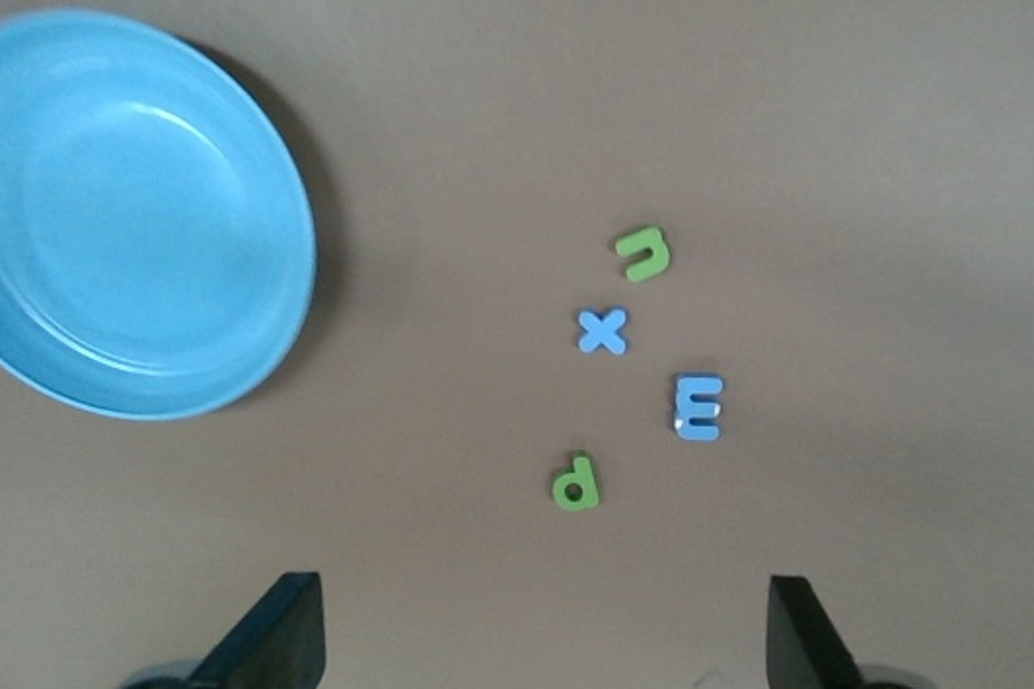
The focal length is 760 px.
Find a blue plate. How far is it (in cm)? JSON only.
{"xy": [139, 222], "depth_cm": 38.4}
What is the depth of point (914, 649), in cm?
46.1
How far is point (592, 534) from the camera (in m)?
0.440
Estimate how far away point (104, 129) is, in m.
0.371
